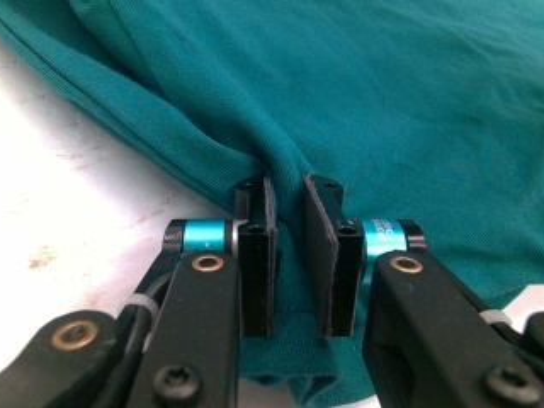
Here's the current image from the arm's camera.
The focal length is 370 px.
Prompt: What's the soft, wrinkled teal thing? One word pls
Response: Fabric

Prompt: Is the teal shirt near column 403, row 102 nearer the camera than the spot at column 267, row 97 is? True or false?
Response: false

Prompt: What's the depth to the spot at column 249, row 152 (metres)? Roughly is fine.
Response: ~0.10 meters

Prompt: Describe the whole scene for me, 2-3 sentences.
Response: Two black gripper fingers with flat pads reach in from the bottom, with a raised fold of teal fabric between them. The fabric covers most of the upper part of the view and lies on a whitish surface with some faint marks. Each finger has a shiny blue cylindrical part near its pad and brass-colored rings at the joints.

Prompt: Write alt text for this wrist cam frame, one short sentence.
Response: A black two-jaw gripper closing around a fold of teal fabric on a pale surface.

